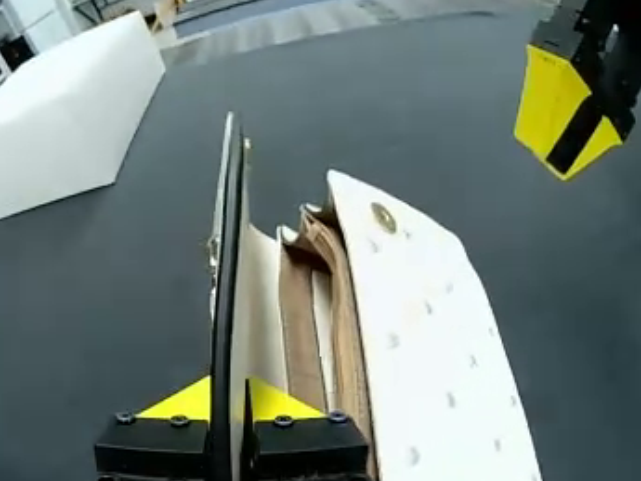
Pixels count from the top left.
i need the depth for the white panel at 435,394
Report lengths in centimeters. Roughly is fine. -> Depth: 15 cm.
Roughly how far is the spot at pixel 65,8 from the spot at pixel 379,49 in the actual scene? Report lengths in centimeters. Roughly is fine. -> Roughly 505 cm.
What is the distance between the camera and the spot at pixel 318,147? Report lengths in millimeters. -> Roughly 433 mm from the viewpoint.
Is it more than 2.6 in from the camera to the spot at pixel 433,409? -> Yes.
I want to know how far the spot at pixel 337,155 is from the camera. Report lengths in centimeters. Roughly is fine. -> About 42 cm.
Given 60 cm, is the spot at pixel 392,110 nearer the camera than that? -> Yes.
